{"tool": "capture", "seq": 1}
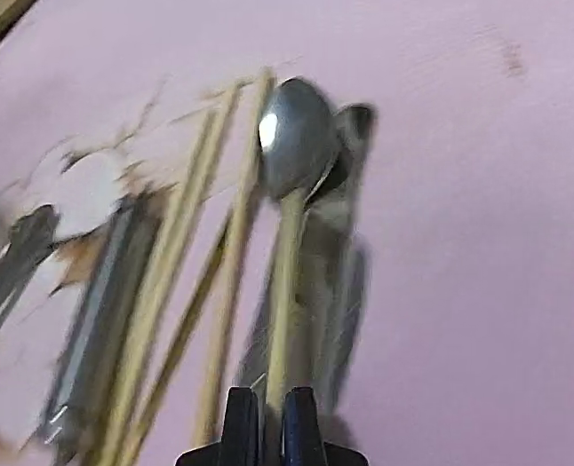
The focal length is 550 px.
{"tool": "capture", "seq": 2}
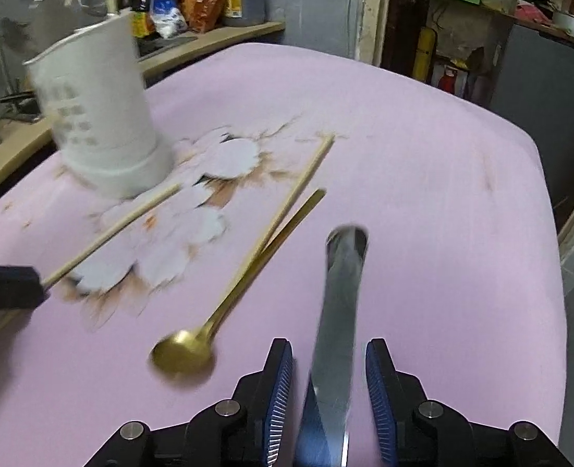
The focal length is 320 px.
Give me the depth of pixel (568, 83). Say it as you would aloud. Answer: twenty-six inches
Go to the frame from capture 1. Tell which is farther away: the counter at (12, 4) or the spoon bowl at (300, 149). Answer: the counter
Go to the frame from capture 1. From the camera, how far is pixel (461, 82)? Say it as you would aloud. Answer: eight inches
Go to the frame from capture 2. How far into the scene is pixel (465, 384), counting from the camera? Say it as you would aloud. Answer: four inches
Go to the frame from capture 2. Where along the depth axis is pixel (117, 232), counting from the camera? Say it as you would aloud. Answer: seven inches
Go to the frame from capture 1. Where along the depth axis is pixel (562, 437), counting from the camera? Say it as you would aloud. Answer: four inches
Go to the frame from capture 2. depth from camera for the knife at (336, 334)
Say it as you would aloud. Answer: five inches
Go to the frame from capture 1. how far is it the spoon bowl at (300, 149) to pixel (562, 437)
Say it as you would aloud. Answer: five inches
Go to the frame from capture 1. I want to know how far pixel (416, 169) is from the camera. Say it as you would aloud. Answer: seven inches
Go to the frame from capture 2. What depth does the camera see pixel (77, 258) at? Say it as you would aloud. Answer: seven inches
